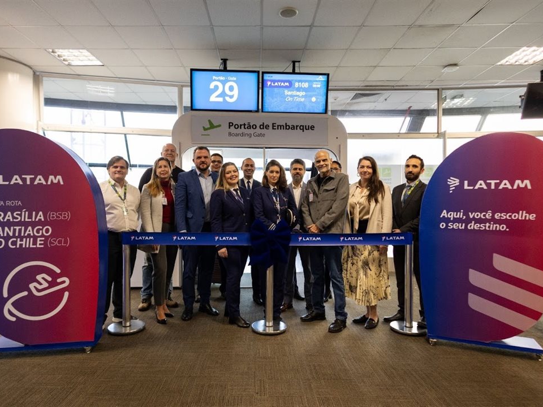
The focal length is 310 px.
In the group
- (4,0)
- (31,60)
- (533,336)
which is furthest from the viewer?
(31,60)

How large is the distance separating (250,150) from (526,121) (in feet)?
18.8

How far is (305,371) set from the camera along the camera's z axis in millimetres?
2230

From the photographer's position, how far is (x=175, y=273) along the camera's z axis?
14.9ft

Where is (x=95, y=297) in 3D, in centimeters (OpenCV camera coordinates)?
(-140, 75, 247)

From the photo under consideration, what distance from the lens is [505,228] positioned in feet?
8.07

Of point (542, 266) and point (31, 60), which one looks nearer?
point (542, 266)

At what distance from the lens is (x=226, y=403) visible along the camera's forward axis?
186cm

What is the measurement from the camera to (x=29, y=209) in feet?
7.75

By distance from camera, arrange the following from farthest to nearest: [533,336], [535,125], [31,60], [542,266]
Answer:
[535,125] → [31,60] → [533,336] → [542,266]

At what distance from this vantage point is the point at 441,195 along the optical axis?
2.63 metres

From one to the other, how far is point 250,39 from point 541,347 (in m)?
4.78

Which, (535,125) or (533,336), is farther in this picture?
(535,125)

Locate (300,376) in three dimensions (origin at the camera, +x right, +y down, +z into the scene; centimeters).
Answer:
(20, 120, 216)

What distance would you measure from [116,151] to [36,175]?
4.38 meters

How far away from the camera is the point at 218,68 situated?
5499 mm

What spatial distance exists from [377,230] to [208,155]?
1965mm

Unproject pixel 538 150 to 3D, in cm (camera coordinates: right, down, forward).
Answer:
(199, -40, 236)

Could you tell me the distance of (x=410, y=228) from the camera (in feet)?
10.1

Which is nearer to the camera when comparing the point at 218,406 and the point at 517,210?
the point at 218,406

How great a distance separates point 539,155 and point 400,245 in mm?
1327

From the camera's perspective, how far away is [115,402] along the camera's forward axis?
6.09 feet

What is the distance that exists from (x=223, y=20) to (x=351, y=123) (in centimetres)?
347
